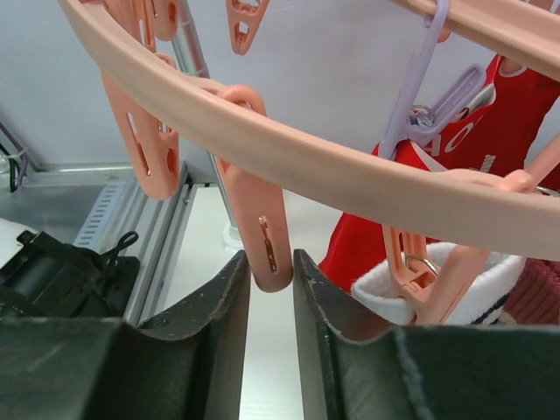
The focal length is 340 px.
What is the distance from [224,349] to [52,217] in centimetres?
58.7

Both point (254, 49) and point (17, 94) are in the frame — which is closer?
point (254, 49)

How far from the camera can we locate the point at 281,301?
1.357 ft

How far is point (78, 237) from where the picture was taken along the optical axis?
50.7 cm

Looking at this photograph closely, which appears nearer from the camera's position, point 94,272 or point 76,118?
point 94,272

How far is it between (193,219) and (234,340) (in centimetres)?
43.6

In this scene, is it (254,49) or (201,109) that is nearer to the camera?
(201,109)

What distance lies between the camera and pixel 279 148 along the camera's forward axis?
7.2 cm

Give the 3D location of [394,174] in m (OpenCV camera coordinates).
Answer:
(0.022, -0.007, 0.067)

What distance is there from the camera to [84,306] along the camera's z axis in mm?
359

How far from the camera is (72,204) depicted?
55.9 centimetres

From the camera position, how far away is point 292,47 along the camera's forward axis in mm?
449

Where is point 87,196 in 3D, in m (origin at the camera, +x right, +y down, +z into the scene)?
(-0.320, -0.027, 0.567)

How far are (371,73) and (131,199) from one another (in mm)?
408

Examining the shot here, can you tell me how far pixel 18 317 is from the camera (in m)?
0.296

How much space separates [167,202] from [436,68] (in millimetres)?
434

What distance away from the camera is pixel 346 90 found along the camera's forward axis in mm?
490
